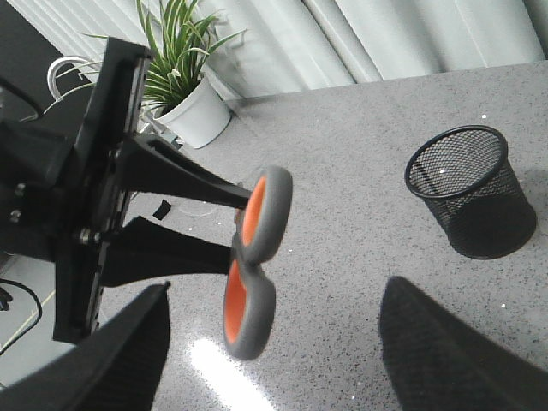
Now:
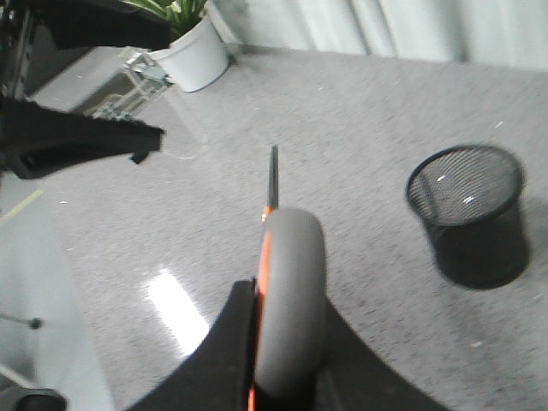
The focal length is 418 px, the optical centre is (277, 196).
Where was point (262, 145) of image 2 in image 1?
hidden
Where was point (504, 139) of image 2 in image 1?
[492, 126]
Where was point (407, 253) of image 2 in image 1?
[423, 241]
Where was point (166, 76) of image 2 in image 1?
[175, 139]
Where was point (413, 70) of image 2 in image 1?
[399, 88]
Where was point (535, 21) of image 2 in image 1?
[497, 21]
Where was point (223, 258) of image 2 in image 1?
hidden
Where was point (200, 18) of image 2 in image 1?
[199, 81]
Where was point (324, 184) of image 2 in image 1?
[335, 199]
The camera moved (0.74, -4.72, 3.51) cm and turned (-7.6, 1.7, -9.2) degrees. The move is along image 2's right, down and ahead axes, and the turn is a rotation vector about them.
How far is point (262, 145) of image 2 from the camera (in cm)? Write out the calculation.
Same point in image 1: hidden, so can't triangulate
Depth: about 72.9 cm
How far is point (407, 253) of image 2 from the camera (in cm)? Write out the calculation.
Same point in image 1: (423, 241)
Lens distortion: small
With the camera's turn undone = (423, 241) rotated by (7.6, -1.7, 9.2) degrees = (404, 207)
Shift in y = 207 - 253 = -46 px
Pixels from centre = 207 - 196 = 11 px
Depth = (focal length * move down - pixels from centre * move ahead) / shift = (418 * (-4.72) - 11 * 3.51) / (-46) = (-1972.96 - 38.61) / (-46) = -2011.57 / (-46) = 43.7 cm
